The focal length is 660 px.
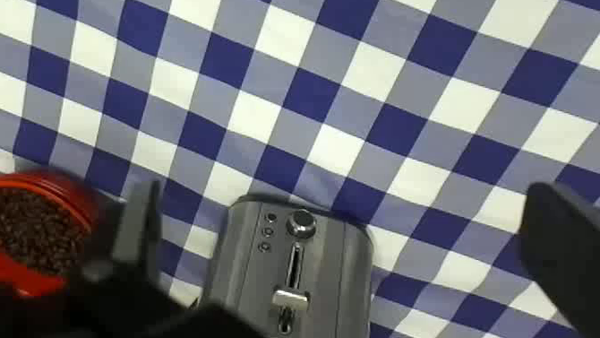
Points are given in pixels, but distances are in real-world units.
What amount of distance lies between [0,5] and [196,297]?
383 mm

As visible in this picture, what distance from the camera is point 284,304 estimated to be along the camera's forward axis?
0.538 meters

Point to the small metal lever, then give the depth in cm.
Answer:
(289, 299), 53.2 cm

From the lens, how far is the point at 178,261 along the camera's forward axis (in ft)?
2.381

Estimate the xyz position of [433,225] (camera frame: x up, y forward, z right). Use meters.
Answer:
(-0.053, 0.650, 0.125)

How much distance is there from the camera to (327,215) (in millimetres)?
656

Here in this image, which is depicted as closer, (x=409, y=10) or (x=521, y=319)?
(x=409, y=10)

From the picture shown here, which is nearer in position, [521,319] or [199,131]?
[199,131]

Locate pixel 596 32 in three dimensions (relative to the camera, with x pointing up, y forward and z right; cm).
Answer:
(10.4, 52.8, 22.3)

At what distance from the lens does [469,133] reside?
1.937 feet

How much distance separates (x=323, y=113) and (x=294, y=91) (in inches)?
1.34

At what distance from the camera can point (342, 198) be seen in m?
0.647

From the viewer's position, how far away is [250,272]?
1.879 ft

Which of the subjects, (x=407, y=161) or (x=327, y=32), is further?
(x=407, y=161)

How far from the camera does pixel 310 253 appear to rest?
0.596 metres

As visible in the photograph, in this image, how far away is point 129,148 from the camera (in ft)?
2.127

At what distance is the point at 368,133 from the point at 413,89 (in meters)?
0.058

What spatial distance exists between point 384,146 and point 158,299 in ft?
1.676
